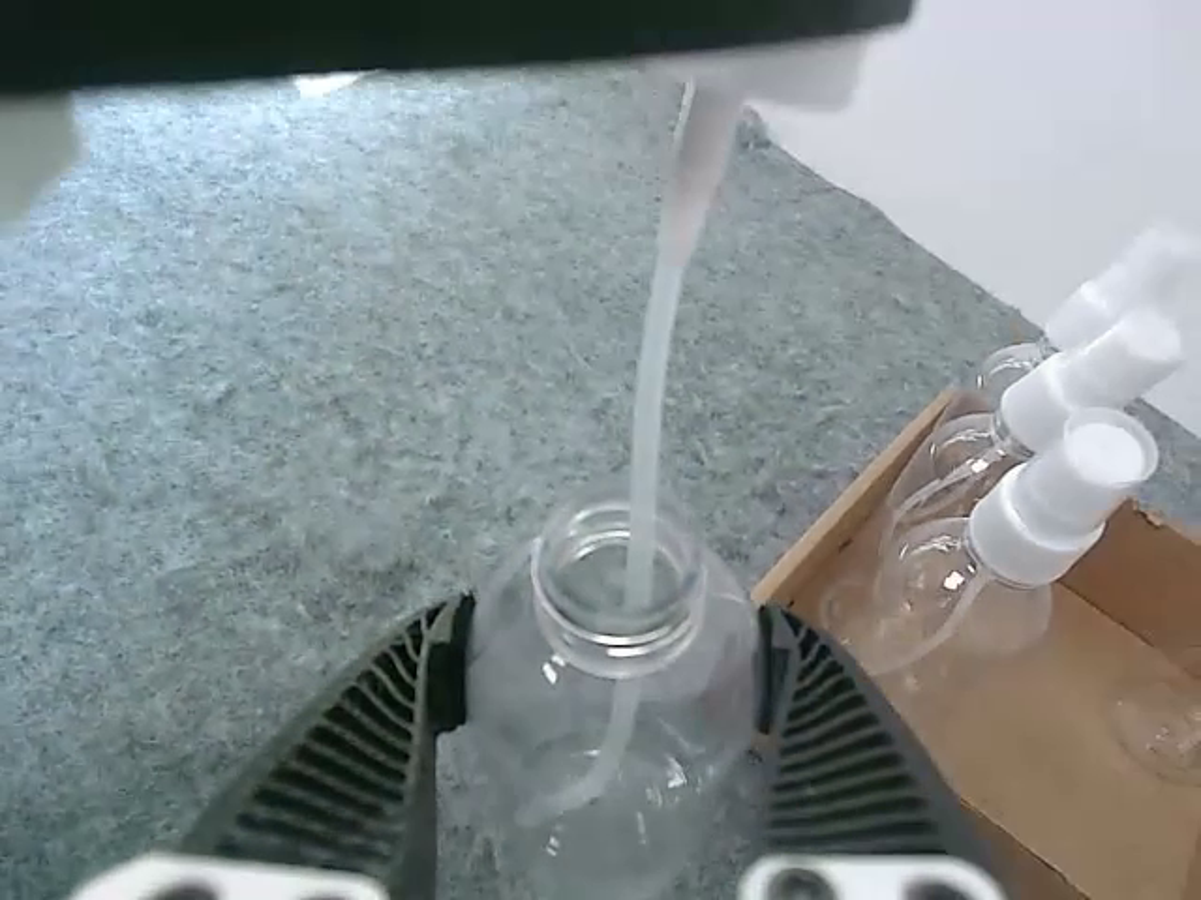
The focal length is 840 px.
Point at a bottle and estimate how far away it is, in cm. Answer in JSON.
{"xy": [610, 730], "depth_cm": 13.0}
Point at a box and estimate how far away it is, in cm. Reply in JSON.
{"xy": [1078, 824], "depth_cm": 26.3}
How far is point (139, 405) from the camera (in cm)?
30.4
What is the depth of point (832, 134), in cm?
56.0
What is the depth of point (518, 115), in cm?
52.4
